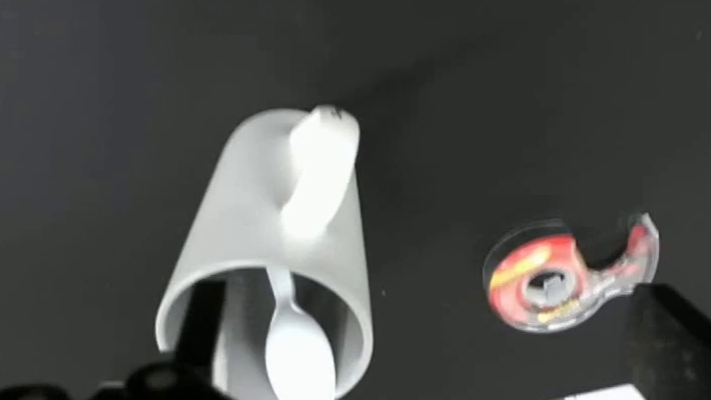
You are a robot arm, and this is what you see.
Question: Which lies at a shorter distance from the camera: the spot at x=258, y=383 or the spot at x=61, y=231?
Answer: spot at x=258, y=383

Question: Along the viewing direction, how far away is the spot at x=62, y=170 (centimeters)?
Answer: 39.3

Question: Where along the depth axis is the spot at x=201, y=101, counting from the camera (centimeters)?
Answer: 36.9

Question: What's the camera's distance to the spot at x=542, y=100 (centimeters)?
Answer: 36.7

